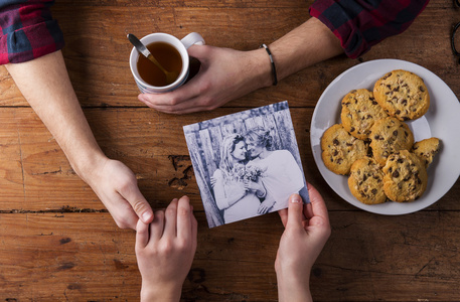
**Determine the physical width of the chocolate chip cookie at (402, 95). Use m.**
From the image, the width of the chocolate chip cookie at (402, 95) is estimated at 0.079 meters.

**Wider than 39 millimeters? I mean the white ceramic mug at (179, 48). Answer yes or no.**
yes

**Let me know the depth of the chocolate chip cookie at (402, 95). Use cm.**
In this image, the depth of the chocolate chip cookie at (402, 95) is roughly 56.8 centimeters.

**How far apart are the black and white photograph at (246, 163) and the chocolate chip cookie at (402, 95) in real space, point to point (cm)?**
Measured point to point, the black and white photograph at (246, 163) and the chocolate chip cookie at (402, 95) are 23.6 centimeters apart.

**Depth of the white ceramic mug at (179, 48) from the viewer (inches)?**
The white ceramic mug at (179, 48) appears at a camera distance of 20.5 inches.

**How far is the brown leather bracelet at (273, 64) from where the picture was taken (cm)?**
Seen from the camera, the brown leather bracelet at (273, 64) lies at a depth of 57.7 centimeters.

